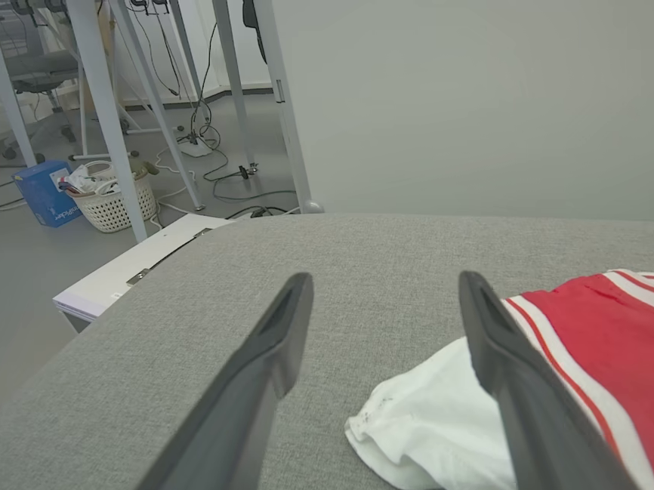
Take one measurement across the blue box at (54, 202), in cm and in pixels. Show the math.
Physical size ≈ 21.1 cm
Opposite edges: (37, 165), (64, 223)
Size in pixels = √((64 - 37)² + (223 - 165)²) = 64 px
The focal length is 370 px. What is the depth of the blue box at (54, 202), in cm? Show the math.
Depth = focal length × physical size / size in pixels = 370 × 21.1 / 64 = 122.0 cm
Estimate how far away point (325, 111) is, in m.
0.58
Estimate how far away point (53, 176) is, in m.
1.24
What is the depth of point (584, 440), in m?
0.06
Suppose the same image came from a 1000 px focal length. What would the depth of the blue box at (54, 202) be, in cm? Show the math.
Depth = focal length × physical size / size in pixels = 1000 × 21.1 / 64 = 329.7 cm
